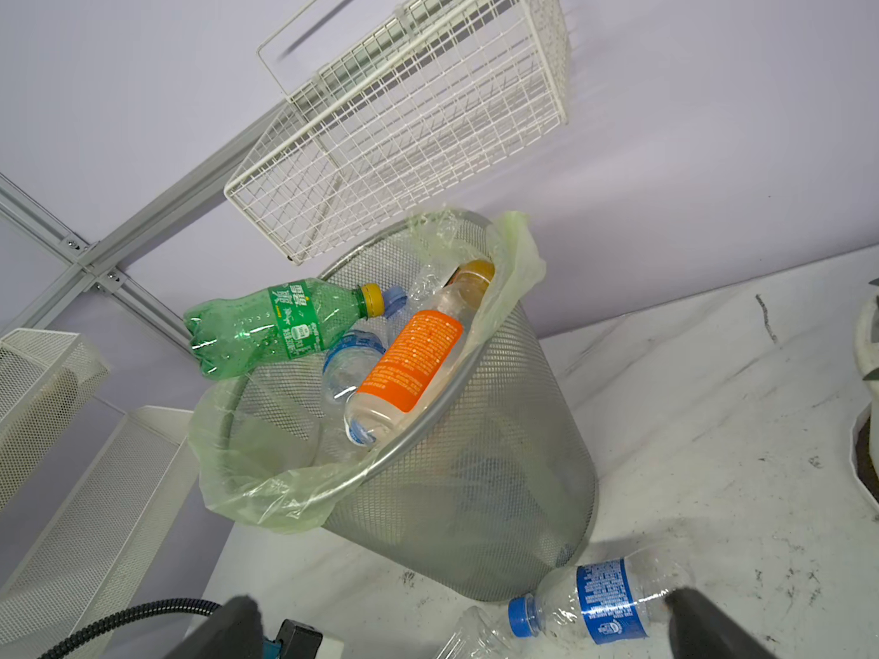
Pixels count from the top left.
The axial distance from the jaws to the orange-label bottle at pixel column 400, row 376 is 17.5 cm.
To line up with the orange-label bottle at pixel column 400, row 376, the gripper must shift left.
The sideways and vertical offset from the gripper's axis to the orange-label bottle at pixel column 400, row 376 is 3.4 cm to the left and 3.7 cm down.
